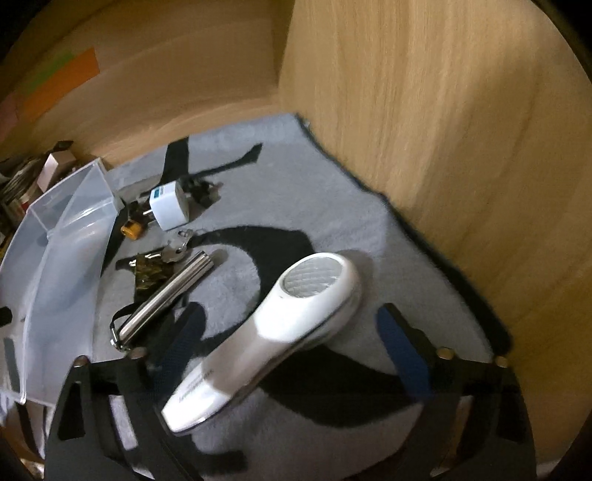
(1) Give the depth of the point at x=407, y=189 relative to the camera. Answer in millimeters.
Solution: About 157 mm.
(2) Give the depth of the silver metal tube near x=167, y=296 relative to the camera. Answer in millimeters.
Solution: About 145 mm.
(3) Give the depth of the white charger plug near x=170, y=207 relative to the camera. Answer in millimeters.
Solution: About 184 mm.
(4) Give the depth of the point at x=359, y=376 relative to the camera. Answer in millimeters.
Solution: About 114 mm.
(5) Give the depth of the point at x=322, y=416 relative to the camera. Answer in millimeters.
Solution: About 100 mm.
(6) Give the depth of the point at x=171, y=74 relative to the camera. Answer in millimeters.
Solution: About 264 mm.
